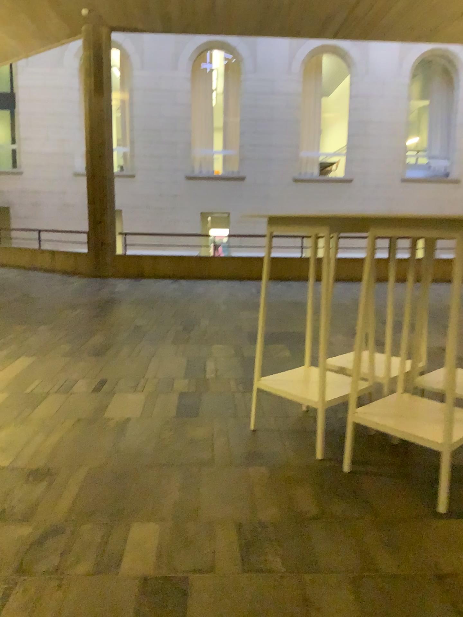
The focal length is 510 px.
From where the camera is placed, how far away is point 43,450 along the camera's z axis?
256 cm

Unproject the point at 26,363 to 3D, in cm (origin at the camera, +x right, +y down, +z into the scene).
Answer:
(-161, 49, 405)

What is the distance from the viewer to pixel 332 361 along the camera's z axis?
2973mm

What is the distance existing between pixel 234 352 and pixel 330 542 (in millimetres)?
2692

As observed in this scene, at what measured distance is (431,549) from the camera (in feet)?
5.99

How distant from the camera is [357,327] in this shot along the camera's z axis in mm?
2330

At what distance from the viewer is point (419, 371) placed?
2.75 m

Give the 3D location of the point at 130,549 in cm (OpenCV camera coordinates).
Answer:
(-35, 87, 179)

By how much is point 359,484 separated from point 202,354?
2309mm

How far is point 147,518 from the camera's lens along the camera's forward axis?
77.9 inches

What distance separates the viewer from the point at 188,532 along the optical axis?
189cm

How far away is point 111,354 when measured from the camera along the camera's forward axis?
4.39 m

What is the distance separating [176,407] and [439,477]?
165 centimetres

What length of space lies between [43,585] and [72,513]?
1.31ft

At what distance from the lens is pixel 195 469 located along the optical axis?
7.83ft

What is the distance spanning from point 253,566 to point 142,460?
917 millimetres

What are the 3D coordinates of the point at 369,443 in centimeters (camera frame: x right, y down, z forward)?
(72, 74, 267)

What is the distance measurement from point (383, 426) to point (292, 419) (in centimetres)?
85
